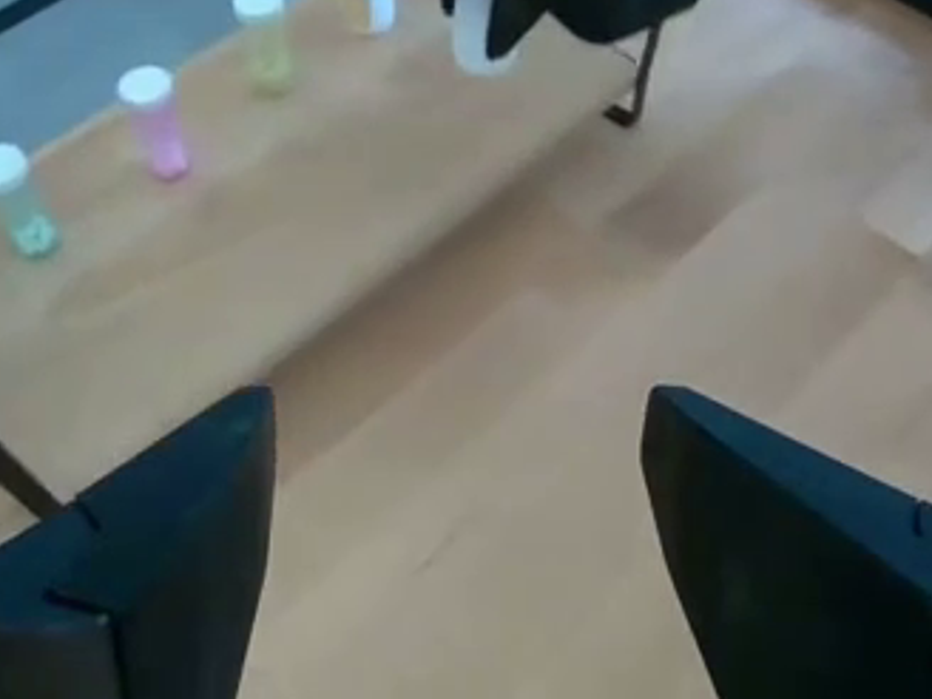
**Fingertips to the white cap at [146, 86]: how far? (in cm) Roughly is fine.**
~39 centimetres.

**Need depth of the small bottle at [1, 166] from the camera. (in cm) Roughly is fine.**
~44 centimetres.

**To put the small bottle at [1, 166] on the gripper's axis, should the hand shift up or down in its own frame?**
Down.

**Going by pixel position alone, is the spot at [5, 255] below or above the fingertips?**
Above.

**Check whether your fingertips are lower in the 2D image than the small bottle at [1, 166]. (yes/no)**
Yes.

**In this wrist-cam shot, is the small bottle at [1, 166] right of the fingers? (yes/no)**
No.

